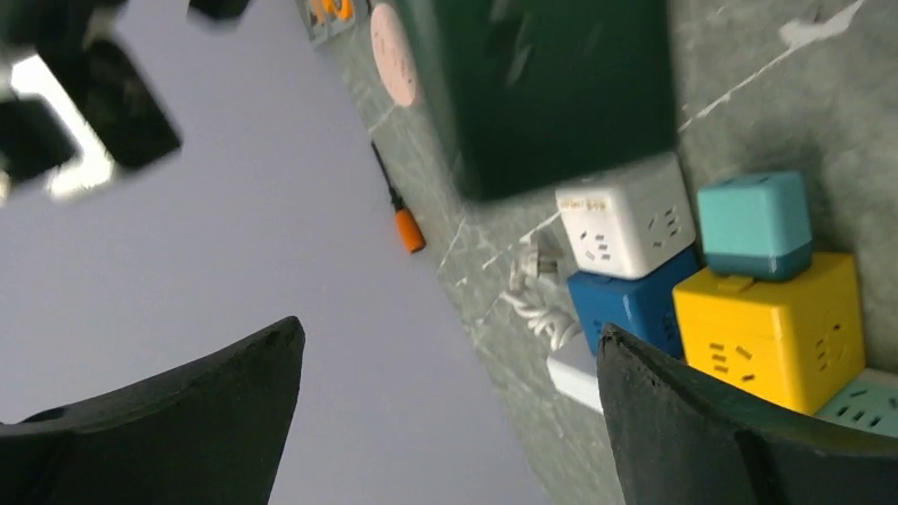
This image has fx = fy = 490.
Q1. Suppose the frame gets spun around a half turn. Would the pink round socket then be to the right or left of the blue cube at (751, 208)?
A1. right

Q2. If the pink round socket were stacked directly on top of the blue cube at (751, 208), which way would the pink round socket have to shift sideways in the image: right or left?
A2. right

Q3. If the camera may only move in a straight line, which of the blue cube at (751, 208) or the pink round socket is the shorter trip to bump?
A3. the blue cube

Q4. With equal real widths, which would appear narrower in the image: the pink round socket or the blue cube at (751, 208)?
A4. the pink round socket

